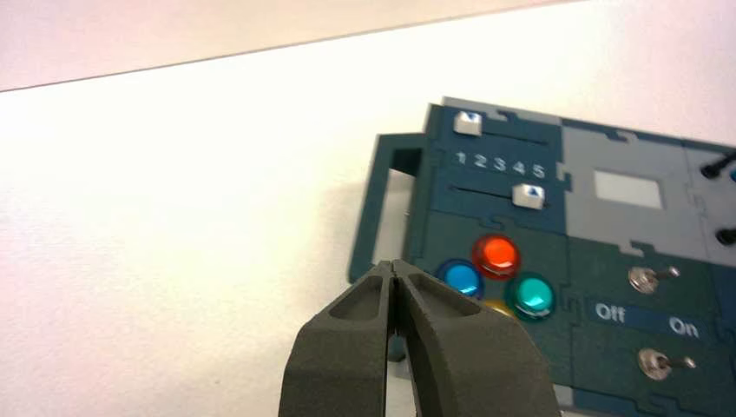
Prompt: Depth reading at the blue button at pixel (x=461, y=278)?
Response: 24.3 cm

Prompt: Depth reading at the spot at (x=328, y=131)?
Response: 40.6 cm

Prompt: Depth reading at the spot at (x=501, y=188)?
Response: 28.3 cm

Prompt: Depth reading at the spot at (x=477, y=82)?
Response: 42.4 cm

